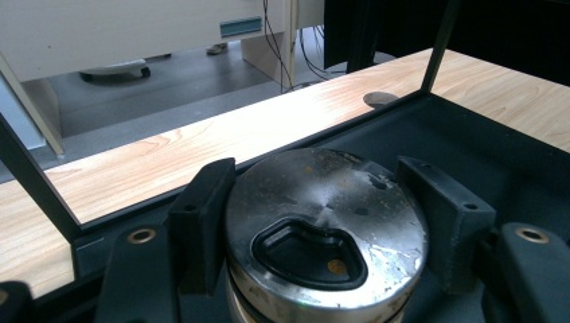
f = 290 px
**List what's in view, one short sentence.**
A round metal object between black gripper fingers, a black-framed tray or enclosure, a wood-grain tabletop, some cables, and office furniture on a grey floor.

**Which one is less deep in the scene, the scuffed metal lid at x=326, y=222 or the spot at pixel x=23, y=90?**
the scuffed metal lid at x=326, y=222

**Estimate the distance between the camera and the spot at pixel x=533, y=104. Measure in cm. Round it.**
41 cm

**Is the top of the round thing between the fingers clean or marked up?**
Marked up, with scuffs and spots

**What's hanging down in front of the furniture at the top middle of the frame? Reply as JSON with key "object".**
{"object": "dark cables"}

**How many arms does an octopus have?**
Eight

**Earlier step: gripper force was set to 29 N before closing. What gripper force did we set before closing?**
29 N

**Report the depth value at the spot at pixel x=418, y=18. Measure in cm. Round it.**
129 cm

